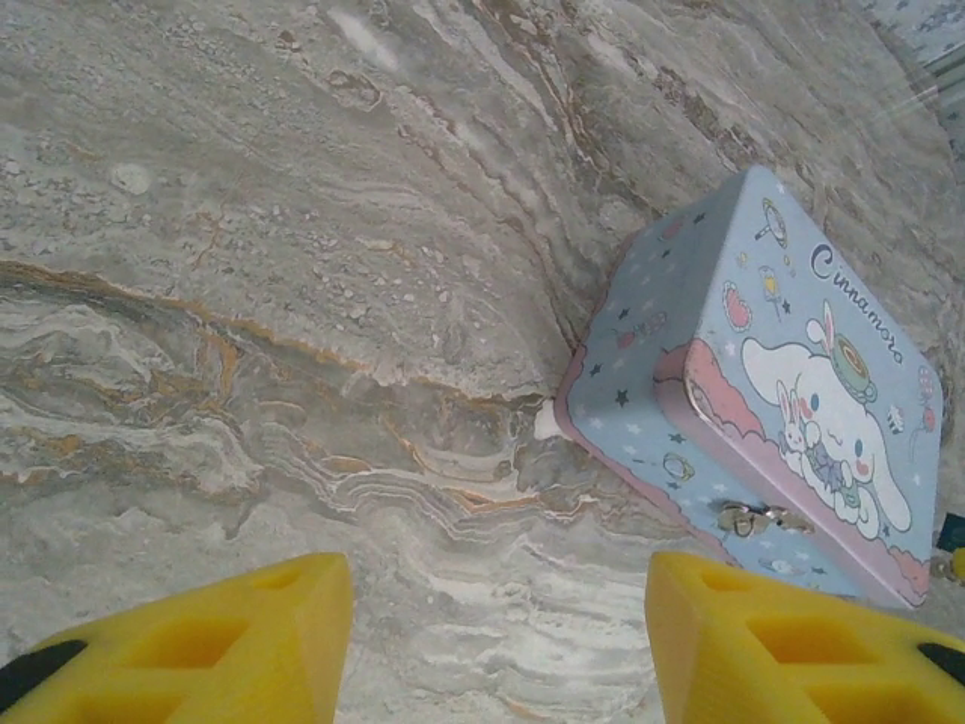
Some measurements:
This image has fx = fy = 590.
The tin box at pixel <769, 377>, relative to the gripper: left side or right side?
Right.
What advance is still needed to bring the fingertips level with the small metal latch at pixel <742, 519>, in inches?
5.0 inches.
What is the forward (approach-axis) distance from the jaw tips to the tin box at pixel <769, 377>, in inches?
5.2 inches.
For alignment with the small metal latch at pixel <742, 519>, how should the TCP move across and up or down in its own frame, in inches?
4.1 inches right, then 3.7 inches down.
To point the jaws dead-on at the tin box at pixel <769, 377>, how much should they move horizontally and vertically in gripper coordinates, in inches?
4.1 inches right, then 1.2 inches down.
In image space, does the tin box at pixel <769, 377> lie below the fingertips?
No.
